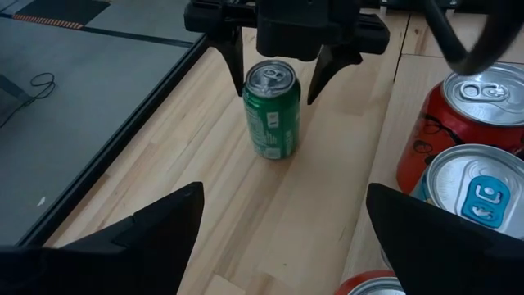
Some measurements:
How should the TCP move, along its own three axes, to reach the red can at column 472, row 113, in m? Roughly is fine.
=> 0.12 meters right, 0.02 meters up, 0.06 meters forward
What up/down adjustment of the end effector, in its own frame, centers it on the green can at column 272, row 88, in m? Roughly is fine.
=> 0.02 meters up
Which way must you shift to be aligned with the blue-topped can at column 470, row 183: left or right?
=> right
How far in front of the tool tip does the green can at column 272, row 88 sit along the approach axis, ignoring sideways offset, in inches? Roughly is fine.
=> 7 inches
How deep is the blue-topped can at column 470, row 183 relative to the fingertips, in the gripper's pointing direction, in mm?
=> 17 millimeters
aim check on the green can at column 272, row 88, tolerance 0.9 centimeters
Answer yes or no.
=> no
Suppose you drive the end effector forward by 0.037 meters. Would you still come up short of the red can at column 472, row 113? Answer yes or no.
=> yes
